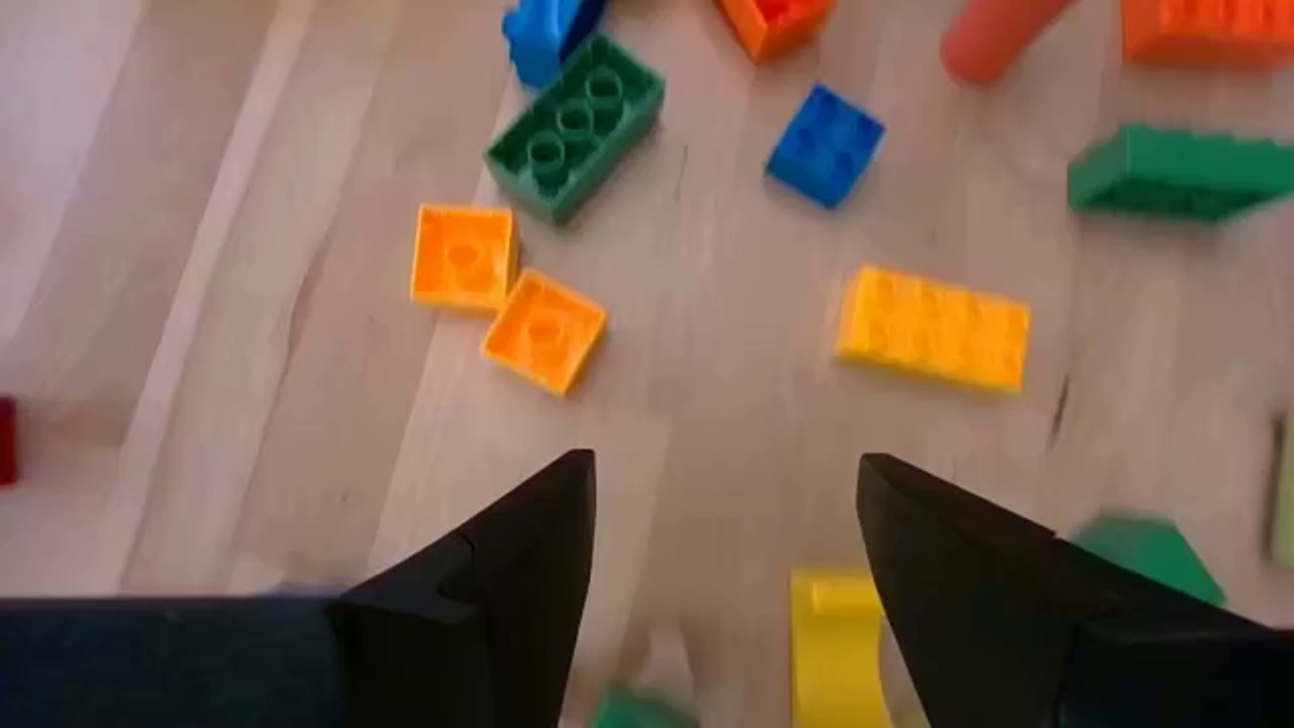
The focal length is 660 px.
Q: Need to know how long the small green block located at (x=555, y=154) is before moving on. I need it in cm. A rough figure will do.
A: 7 centimetres.
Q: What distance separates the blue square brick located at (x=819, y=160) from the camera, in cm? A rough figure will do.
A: 24 centimetres.
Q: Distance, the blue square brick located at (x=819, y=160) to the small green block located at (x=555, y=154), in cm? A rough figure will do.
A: 10 centimetres.
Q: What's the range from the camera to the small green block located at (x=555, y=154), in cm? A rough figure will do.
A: 23 centimetres.
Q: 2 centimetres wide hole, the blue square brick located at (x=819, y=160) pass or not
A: No.
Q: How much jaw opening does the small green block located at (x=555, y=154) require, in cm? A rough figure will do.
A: 3 centimetres.
